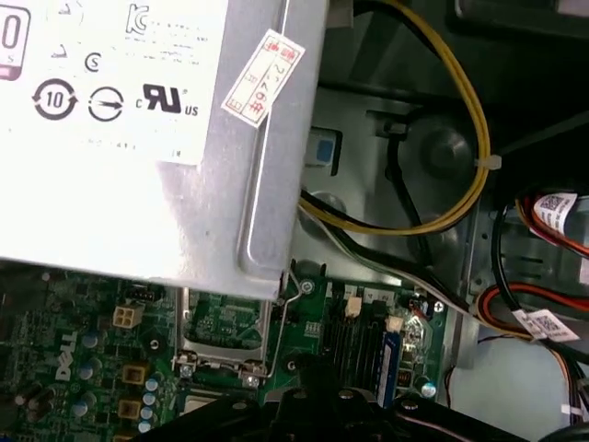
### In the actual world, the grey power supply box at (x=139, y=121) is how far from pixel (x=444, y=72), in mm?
Approximately 162 mm.

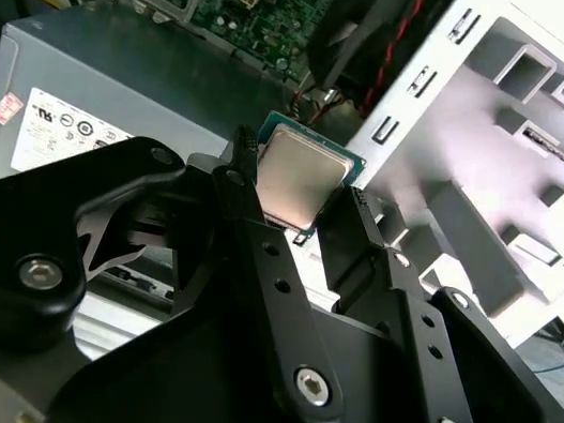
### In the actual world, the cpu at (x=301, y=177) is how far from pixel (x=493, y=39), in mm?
Approximately 241 mm.

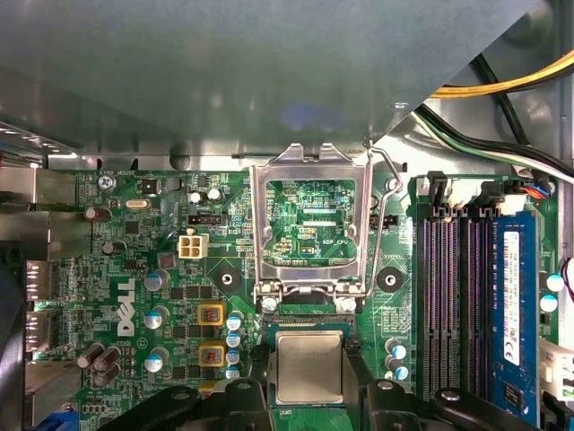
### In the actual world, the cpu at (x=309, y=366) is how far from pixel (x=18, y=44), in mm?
Approximately 145 mm.

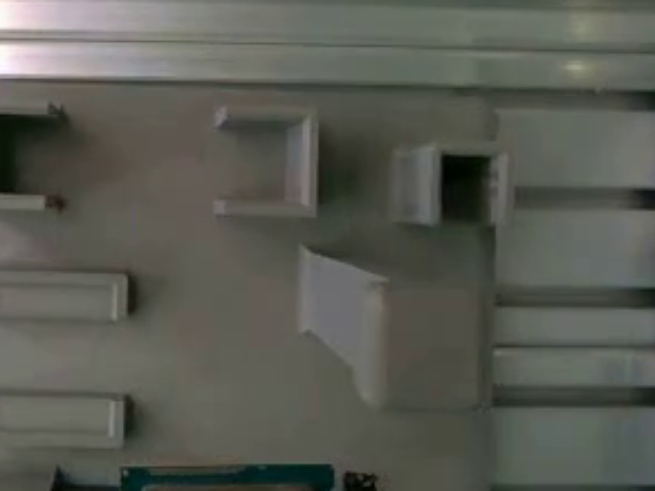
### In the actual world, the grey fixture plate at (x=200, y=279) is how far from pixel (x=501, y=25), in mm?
Approximately 158 mm.

